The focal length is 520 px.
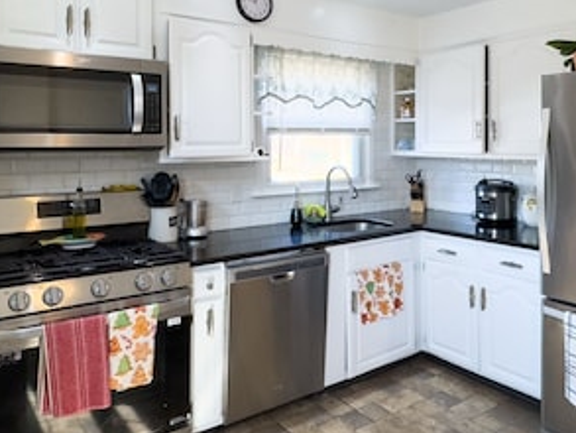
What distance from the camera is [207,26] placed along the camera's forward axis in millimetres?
2768

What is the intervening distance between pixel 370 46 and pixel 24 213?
2322mm

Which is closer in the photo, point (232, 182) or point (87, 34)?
point (87, 34)

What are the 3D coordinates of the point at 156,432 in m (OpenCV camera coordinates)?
(-0.55, 0.91, 2.44)

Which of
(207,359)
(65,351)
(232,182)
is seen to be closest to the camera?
(65,351)

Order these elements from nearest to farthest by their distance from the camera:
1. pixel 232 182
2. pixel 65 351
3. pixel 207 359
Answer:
1. pixel 65 351
2. pixel 207 359
3. pixel 232 182

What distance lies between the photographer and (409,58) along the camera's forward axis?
3.63 m

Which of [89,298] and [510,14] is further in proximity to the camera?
[510,14]

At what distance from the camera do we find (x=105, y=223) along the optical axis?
9.11ft

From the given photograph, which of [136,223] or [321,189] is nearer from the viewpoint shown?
[136,223]

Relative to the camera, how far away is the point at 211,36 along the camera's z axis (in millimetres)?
2785

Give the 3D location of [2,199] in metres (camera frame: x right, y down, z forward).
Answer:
(-1.32, -0.10, 2.55)

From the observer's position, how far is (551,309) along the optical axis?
2.45 m

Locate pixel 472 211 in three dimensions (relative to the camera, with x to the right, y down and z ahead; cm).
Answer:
(134, -6, 367)

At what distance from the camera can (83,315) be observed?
2185mm

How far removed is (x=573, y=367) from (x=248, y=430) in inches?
62.8

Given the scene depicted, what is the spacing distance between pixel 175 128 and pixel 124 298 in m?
0.92

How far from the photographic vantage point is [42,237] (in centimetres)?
266

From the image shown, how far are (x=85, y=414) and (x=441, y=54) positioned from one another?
2.93m

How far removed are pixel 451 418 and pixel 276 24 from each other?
94.6 inches

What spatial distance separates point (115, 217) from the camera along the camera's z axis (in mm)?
2803

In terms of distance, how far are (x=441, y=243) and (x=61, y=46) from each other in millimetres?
2358

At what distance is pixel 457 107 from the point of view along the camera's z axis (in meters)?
3.36
